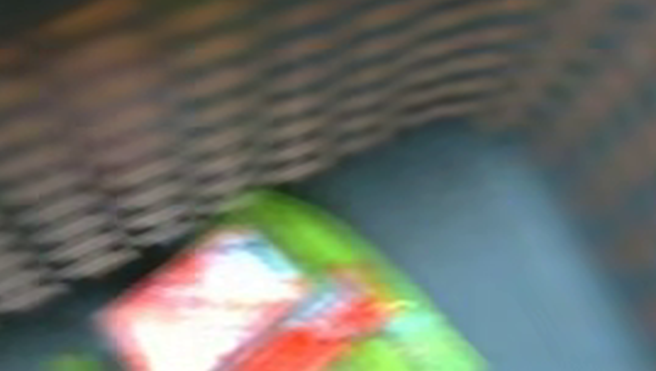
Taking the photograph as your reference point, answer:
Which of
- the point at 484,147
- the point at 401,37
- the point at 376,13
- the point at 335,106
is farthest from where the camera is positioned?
the point at 484,147

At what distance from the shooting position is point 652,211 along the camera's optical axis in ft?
1.203

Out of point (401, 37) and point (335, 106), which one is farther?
point (335, 106)

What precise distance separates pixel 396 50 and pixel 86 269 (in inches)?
7.11

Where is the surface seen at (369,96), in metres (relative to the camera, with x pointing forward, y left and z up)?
(0.362, -0.019, 0.041)

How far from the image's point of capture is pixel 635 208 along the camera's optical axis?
37.7 cm

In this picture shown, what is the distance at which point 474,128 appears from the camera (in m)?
0.455

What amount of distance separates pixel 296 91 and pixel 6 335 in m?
0.196

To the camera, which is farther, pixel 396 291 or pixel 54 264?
pixel 396 291

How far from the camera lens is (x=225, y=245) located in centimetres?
37.6

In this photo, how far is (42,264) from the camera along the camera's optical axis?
352mm

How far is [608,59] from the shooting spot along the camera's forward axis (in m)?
0.349

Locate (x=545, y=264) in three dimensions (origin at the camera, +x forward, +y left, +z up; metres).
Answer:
(0.436, -0.120, -0.044)

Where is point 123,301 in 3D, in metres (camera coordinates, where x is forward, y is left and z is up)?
(0.403, 0.103, -0.058)

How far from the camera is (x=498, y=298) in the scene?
16.83 inches

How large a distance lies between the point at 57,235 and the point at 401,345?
17.5 cm

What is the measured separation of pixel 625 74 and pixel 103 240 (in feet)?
0.802

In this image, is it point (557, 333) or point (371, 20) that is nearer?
point (371, 20)

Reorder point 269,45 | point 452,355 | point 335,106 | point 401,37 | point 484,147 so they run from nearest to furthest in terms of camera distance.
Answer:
1. point 269,45
2. point 401,37
3. point 335,106
4. point 452,355
5. point 484,147

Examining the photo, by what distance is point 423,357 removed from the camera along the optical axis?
406mm

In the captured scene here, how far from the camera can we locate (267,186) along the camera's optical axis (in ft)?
1.342

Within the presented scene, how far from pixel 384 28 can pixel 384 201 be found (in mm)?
151

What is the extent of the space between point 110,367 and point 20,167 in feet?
0.444
